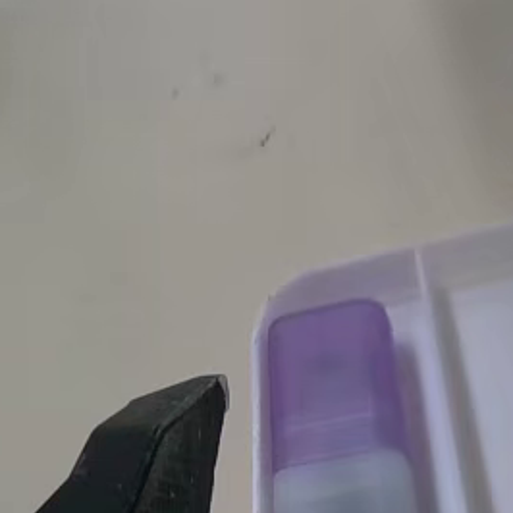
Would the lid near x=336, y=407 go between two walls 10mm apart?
no
